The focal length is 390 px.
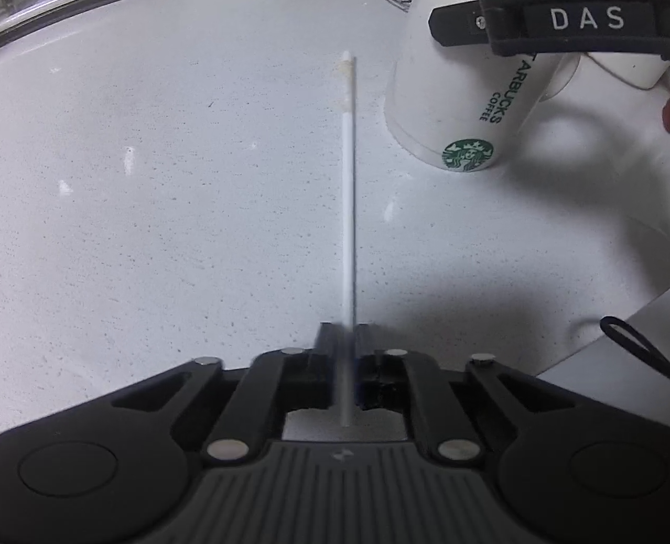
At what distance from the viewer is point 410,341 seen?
0.183m

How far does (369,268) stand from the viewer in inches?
7.70

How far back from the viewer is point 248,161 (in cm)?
21.4

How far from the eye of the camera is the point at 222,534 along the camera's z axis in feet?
0.138

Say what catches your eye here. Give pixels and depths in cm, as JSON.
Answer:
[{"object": "white chopstick", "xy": [348, 186], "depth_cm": 21.5}, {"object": "white counter", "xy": [136, 207], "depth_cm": 19.3}]

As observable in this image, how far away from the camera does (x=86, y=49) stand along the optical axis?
0.812 feet

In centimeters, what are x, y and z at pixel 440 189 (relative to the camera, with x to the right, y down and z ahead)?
(6.2, -4.8, 22.2)

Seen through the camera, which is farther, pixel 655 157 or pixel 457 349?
pixel 655 157

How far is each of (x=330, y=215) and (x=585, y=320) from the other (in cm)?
16.3

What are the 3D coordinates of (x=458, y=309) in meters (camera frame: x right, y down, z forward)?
(0.062, 0.019, 0.192)

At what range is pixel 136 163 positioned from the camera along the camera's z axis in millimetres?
205

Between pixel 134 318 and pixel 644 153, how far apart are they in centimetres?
43.2

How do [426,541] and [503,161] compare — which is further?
[503,161]

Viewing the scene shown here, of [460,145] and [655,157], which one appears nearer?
[460,145]

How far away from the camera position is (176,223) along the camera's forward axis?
193mm

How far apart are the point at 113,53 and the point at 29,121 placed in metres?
0.090

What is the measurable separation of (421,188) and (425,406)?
0.167 meters

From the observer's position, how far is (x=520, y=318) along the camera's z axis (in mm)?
194
